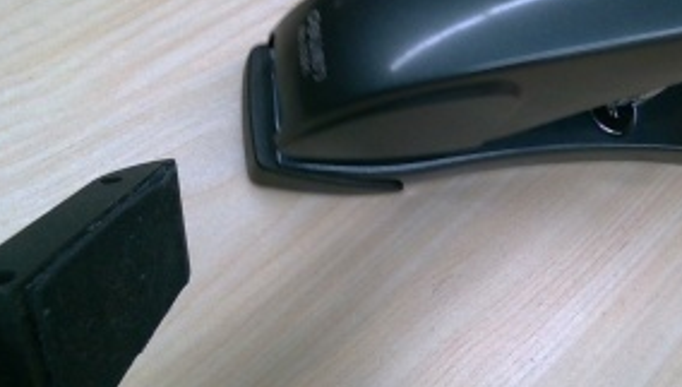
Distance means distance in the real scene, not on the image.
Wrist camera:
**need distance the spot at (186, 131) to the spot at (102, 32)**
4.5 centimetres

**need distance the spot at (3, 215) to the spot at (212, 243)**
5.8 centimetres

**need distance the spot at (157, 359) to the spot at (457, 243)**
9.9 centimetres

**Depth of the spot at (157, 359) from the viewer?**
15.5 centimetres

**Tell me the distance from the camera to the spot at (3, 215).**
16.1 centimetres

